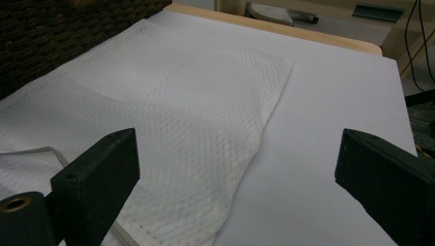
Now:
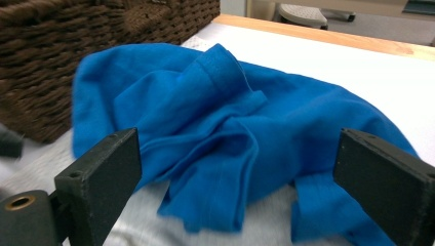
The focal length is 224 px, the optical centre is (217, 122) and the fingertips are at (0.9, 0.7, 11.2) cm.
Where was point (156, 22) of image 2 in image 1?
[104, 2]
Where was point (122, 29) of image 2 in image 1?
[68, 4]
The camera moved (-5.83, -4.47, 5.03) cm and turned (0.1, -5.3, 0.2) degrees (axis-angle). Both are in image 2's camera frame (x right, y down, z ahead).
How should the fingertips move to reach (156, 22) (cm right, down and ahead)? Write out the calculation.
Same point in image 1: (104, 2)
Lens distortion: small, but the shift is too small to rely on once the turn is undone
Depth by eye ≈ 29.6 cm
Right of the camera ≈ -8.1 cm
Down from the camera ≈ -13.4 cm
From the fingertips = (right, down, depth) - fingertips = (-8.1, -13.4, 29.6) - (0.9, 0.7, 11.2) = (-9.0, -14.1, 18.4) cm
Would closing now pinch that exact spot? no
